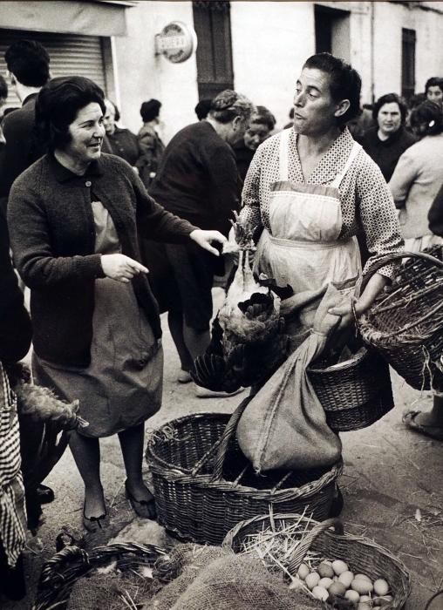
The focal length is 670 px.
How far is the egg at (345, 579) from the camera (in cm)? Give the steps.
Endpoints: (346, 571), (346, 588)
True size ≈ 6.4 cm
Apparent size = 588 - 571 = 17 px
Depth = focal length * true size / apparent size = 670 * 6.4 / 17 = 252.2 cm
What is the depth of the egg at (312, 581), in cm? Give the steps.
Endpoints: (306, 585), (319, 575)
True size ≈ 6.0 cm
Apparent size = sqrt((319 - 306)^2 + (585 - 575)^2) = 16 px
Depth = focal length * true size / apparent size = 670 * 6.0 / 16 = 251.2 cm
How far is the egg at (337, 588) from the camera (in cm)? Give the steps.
Endpoints: (328, 589), (346, 588)
True size ≈ 6.3 cm
Apparent size = sqrt((346 - 328)^2 + (589 - 588)^2) = 18 px
Depth = focal length * true size / apparent size = 670 * 6.3 / 18 = 234.5 cm
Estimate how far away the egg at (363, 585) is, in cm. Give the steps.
Endpoints: (351, 584), (373, 584)
True size ≈ 8.0 cm
Apparent size = 373 - 351 = 22 px
Depth = focal length * true size / apparent size = 670 * 8.0 / 22 = 243.6 cm
